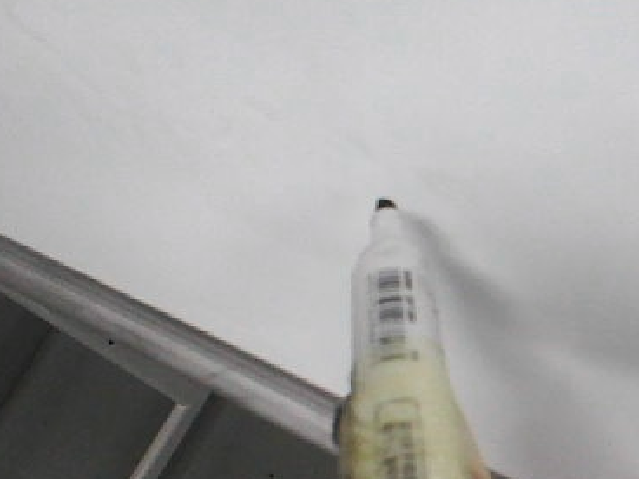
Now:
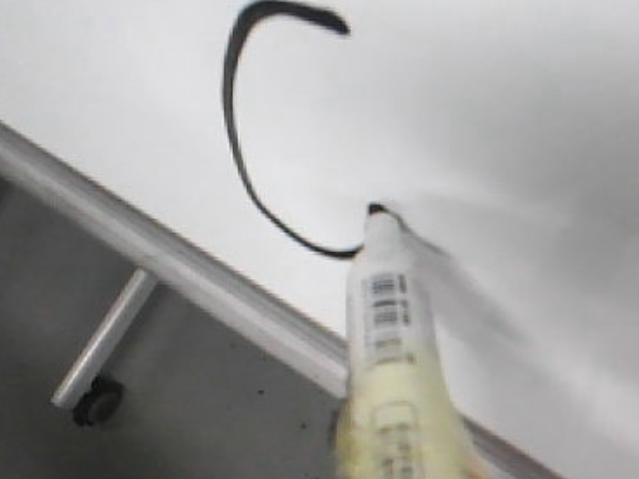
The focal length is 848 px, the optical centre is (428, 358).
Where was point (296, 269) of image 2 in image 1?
hidden
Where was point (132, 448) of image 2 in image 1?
out of view
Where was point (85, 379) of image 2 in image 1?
out of view
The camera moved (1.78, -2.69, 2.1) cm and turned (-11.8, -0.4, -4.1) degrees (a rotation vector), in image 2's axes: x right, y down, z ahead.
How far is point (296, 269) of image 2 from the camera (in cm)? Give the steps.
In image 1: hidden, so can't triangulate
Depth ≈ 20.2 cm
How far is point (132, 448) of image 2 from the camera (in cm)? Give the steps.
In image 1: out of view, so can't triangulate
Depth ≈ 116.4 cm
